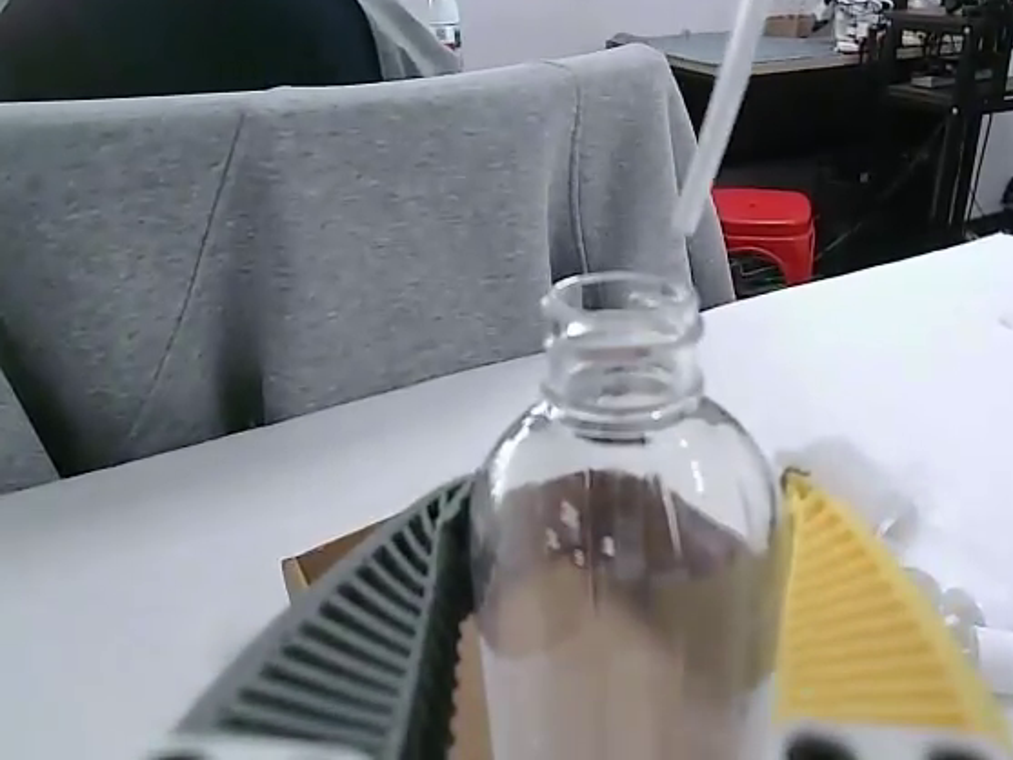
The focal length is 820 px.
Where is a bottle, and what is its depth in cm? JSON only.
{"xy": [624, 537], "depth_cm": 10.4}
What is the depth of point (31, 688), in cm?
33.1
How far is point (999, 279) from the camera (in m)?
0.670
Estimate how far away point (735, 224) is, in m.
1.731
